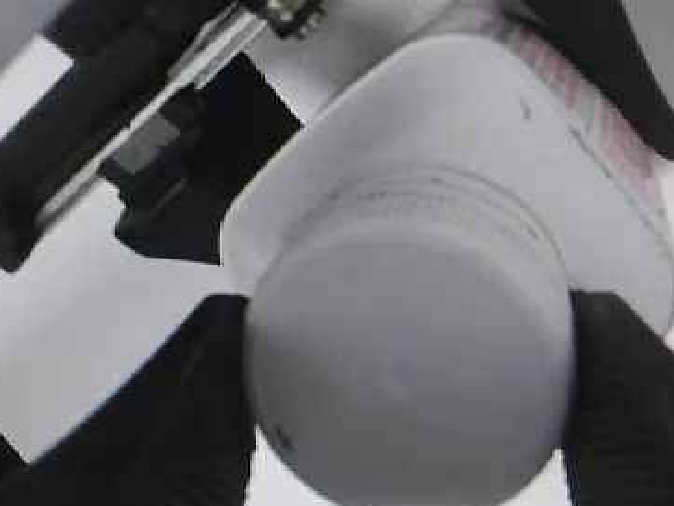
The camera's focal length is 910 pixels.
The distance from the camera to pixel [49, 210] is 18.2 centimeters.
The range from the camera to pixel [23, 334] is 28.4 centimeters.
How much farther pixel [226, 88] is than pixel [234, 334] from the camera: 7.2 centimeters.
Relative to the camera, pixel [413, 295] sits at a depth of 9.6 centimeters.
